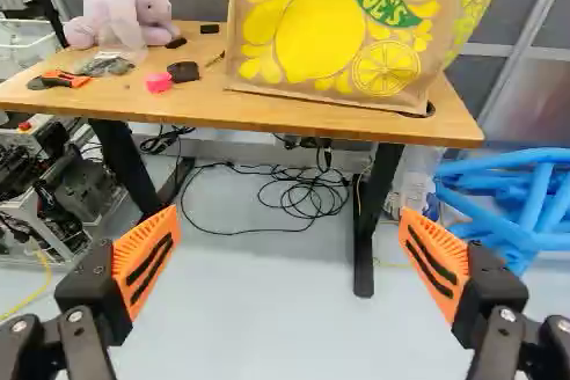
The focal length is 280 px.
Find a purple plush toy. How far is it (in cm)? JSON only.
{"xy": [132, 15], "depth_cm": 70.5}
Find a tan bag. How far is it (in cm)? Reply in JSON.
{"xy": [345, 1], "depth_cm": 51.9}
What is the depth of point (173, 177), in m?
1.326
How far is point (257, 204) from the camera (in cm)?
123.7
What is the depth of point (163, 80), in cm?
59.7
